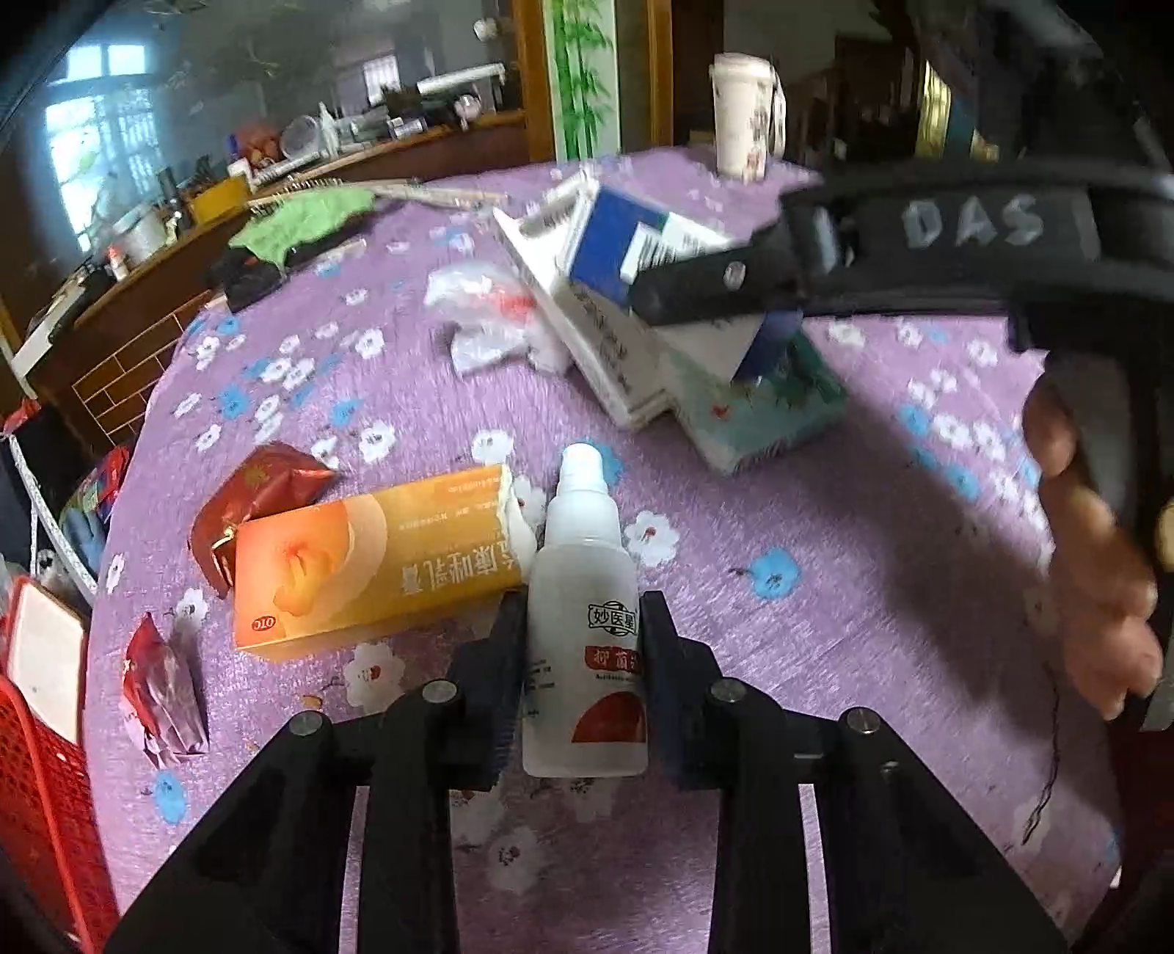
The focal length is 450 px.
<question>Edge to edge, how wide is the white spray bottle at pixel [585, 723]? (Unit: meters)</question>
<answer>0.027 meters.</answer>
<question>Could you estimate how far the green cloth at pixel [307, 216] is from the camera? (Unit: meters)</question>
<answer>0.339 meters.</answer>
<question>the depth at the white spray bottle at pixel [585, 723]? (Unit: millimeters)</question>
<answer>90 millimeters.</answer>
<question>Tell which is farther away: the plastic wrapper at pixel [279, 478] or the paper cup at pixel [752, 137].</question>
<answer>The paper cup.</answer>
